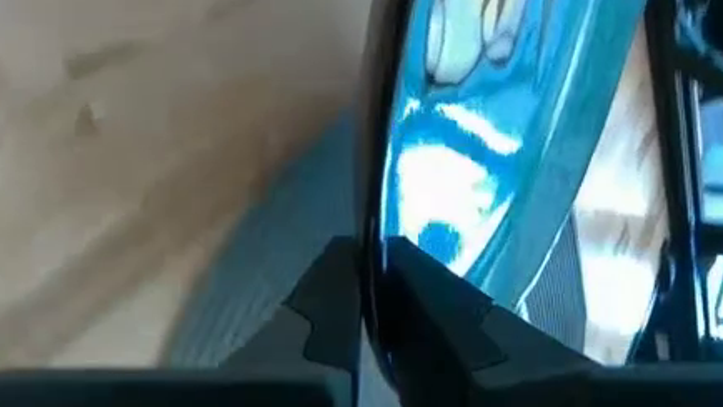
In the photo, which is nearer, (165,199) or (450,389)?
(450,389)

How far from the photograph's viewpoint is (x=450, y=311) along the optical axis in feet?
0.25

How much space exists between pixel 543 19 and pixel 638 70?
0.39 meters

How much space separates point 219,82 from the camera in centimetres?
16.8

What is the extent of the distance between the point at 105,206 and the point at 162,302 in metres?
0.03

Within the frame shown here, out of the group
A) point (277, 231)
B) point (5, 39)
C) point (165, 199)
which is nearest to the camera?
point (5, 39)

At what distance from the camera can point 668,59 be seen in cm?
52.9

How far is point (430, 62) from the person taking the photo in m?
0.13

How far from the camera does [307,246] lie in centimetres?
20.0

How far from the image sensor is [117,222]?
0.15 metres

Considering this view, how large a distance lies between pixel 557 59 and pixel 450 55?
61mm

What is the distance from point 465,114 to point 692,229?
0.55 meters

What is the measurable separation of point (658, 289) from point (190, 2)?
580 millimetres

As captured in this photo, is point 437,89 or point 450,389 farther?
point 437,89

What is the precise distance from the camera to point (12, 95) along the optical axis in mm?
124

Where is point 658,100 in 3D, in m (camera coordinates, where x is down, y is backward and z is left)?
(-0.103, -0.552, -0.297)

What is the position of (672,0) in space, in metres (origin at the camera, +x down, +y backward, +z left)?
(-0.187, -0.501, -0.285)

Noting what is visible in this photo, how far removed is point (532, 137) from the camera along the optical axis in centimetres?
17.9

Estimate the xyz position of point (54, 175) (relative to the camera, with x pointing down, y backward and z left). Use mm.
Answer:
(-7, -133, 79)

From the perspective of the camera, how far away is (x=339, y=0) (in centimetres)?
20.7

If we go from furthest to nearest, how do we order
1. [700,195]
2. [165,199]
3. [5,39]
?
[700,195]
[165,199]
[5,39]

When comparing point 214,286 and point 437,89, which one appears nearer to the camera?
point 437,89

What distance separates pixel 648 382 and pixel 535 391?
1.2 centimetres
